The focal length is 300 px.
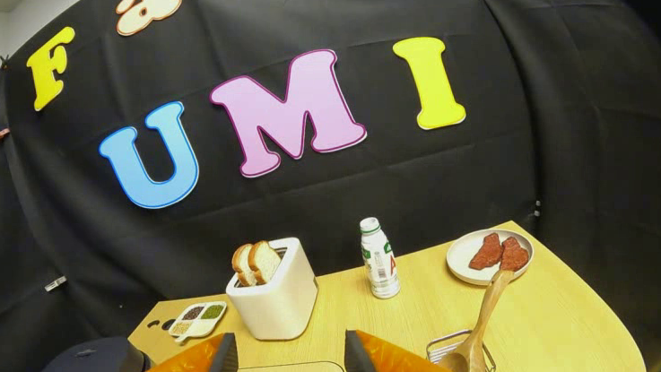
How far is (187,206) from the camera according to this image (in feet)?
2.451

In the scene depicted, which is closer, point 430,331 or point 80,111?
point 430,331

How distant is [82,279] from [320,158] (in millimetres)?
943

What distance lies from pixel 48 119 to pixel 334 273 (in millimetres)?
1110

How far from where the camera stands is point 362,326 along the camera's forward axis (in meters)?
0.514

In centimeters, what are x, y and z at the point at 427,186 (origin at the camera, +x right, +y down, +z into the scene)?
(27.8, -0.1, 79.5)

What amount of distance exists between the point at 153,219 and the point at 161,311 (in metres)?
0.351

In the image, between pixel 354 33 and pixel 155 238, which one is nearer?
pixel 354 33

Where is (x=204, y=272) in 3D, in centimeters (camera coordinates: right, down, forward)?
(-39.0, 30.7, 80.2)

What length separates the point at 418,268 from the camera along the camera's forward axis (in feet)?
2.171

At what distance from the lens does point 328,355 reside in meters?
0.453

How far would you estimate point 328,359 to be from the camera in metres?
0.441

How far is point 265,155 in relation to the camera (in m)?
0.735

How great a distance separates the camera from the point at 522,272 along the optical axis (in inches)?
18.82

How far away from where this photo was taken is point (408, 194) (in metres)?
0.795

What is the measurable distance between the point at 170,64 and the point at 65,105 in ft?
1.381

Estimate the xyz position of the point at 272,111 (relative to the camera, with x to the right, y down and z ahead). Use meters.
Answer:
(-0.143, -0.218, 0.708)

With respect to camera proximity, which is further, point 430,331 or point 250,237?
point 250,237

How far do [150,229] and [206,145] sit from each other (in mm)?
354

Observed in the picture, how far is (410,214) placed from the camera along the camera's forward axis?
813mm

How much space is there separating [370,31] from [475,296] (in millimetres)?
750

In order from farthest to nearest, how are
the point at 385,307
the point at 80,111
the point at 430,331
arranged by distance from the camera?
the point at 80,111 > the point at 385,307 > the point at 430,331

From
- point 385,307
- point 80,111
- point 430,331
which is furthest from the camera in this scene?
point 80,111
